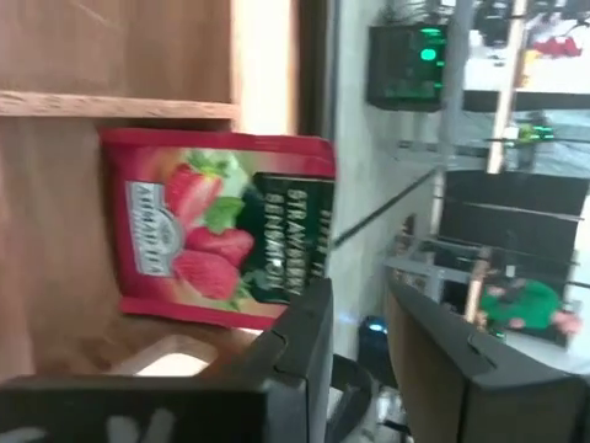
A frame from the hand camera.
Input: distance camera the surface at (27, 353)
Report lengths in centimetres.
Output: 8.3 cm
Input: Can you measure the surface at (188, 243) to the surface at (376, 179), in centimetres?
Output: 285.3 cm
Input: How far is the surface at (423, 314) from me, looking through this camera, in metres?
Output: 0.080 m
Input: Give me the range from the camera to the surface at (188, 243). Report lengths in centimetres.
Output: 13.1 cm
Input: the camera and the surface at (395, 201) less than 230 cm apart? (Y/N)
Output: N
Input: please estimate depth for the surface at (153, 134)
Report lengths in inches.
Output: 4.8 in
